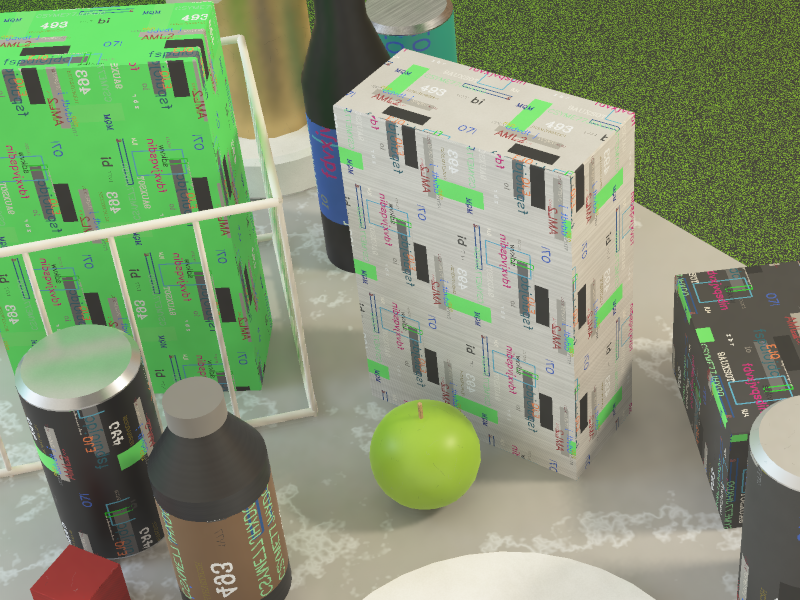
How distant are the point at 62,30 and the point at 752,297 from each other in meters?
0.411

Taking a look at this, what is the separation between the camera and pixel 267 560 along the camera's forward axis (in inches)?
31.24

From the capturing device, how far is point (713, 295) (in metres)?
0.872

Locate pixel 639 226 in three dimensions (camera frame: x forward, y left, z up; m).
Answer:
(1.046, -0.163, 0.050)

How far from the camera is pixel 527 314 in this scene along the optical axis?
812 mm

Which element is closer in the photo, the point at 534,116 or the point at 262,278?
the point at 534,116

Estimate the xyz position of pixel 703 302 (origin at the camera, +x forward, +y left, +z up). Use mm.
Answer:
(868, -171, -1)

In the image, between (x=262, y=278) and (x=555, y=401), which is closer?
(x=555, y=401)

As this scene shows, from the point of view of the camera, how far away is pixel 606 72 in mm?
2625

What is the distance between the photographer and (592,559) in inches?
32.47

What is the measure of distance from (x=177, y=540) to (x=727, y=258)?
16.91 inches

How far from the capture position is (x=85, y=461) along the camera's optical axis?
801 millimetres

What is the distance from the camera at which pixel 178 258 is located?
887 mm

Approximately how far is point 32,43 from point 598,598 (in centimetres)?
42.1

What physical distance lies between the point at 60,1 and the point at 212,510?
2417mm

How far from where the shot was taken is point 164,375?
3.106ft

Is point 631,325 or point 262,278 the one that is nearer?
point 631,325
